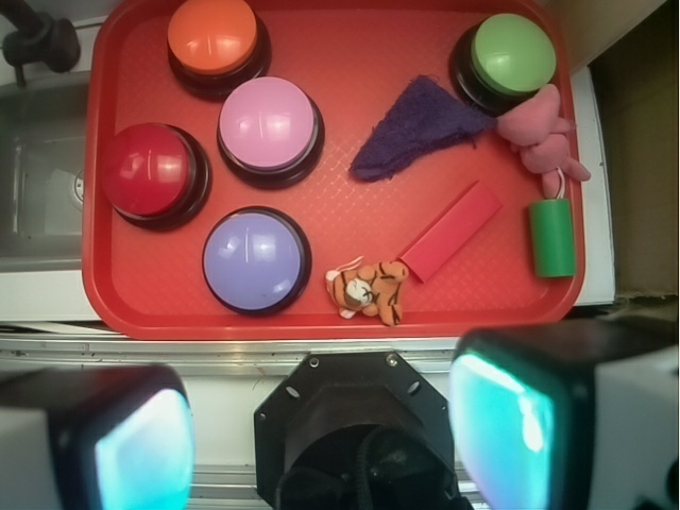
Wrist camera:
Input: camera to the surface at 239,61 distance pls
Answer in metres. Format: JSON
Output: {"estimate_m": 0.261}
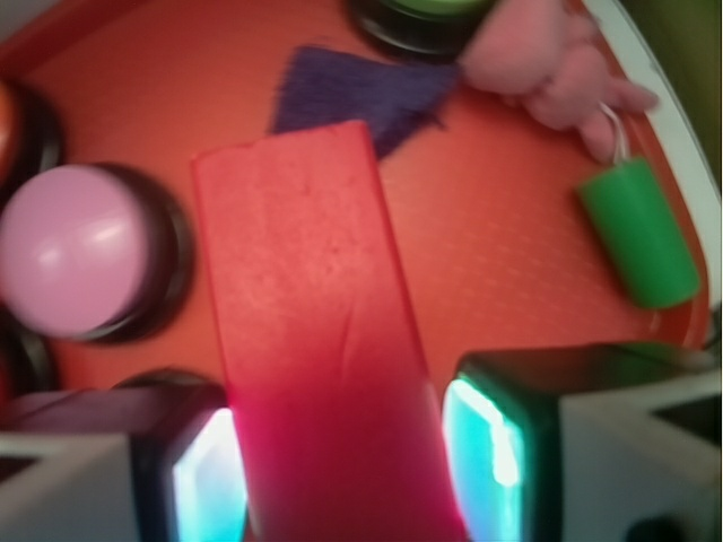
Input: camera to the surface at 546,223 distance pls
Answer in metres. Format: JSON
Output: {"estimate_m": 0.172}
